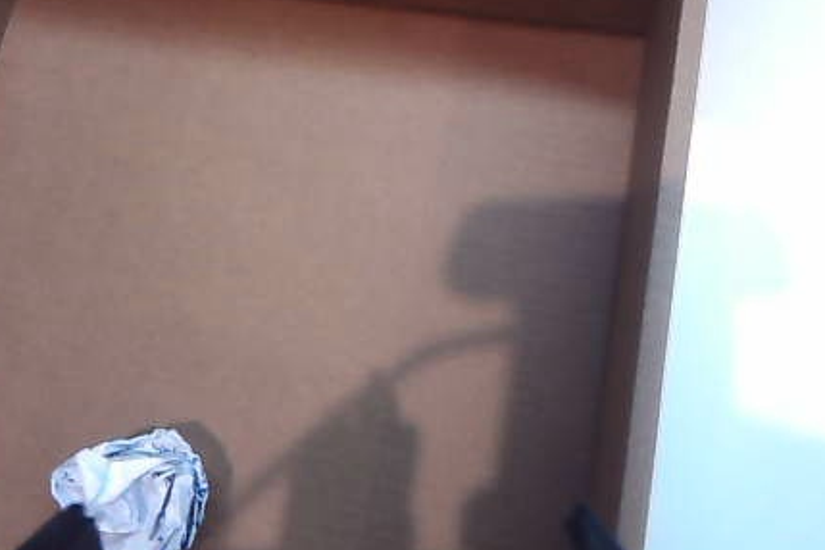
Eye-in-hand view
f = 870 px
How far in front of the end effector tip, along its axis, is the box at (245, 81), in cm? roughly 17.2 cm
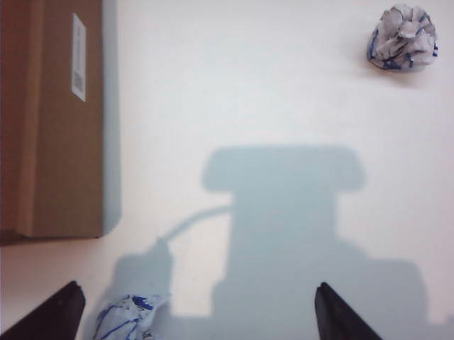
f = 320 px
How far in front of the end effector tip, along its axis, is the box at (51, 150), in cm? roughly 5.0 cm
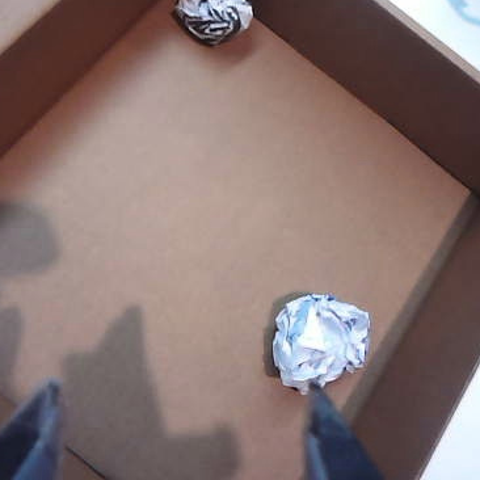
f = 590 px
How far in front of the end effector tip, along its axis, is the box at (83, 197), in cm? roughly 14.9 cm
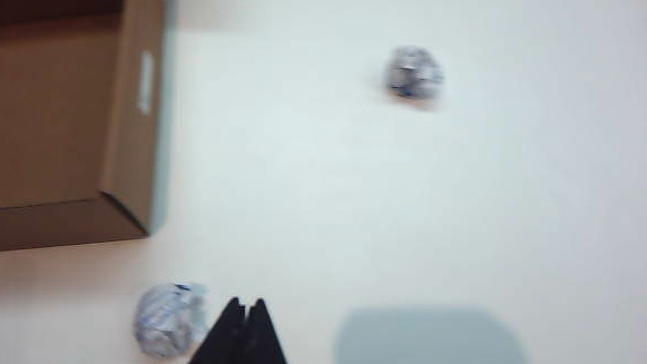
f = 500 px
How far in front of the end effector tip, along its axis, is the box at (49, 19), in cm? roughly 30.6 cm
